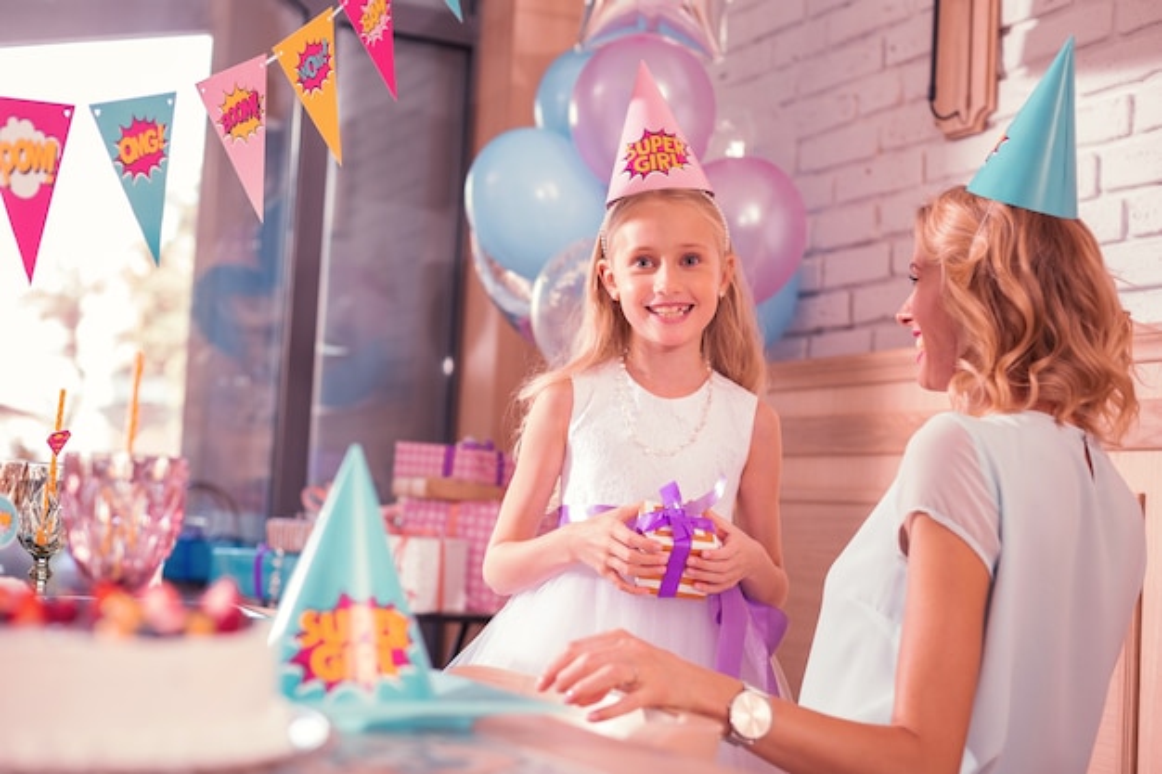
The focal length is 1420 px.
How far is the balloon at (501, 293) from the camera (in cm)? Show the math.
Edge pixels: (471, 233), (533, 341)
Physical span ≈ 30.4 cm
Span in the image = √((533 - 471)² + (341 - 233)²) = 125 px
Depth = focal length · physical span / span in the image = 1420 · 30.4 / 125 = 345.3 cm
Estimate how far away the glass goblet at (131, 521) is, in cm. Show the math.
Edge pixels: (124, 452), (124, 586)
Physical span ≈ 8.5 cm
Span in the image = 586 - 452 = 134 px
Depth = focal length · physical span / span in the image = 1420 · 8.5 / 134 = 90.1 cm
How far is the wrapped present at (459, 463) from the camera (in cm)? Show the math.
Edge pixels: (393, 455), (512, 465)
Physical span ≈ 30.7 cm
Span in the image = √((512 - 393)² + (465 - 455)²) = 119 px
Depth = focal length · physical span / span in the image = 1420 · 30.7 / 119 = 366.3 cm
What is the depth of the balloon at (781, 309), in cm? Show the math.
Edge pixels: (800, 270), (766, 348)
Physical span ≈ 19.7 cm
Span in the image = √((800 - 766)² + (348 - 270)²) = 85 px
Depth = focal length · physical span / span in the image = 1420 · 19.7 / 85 = 329.1 cm
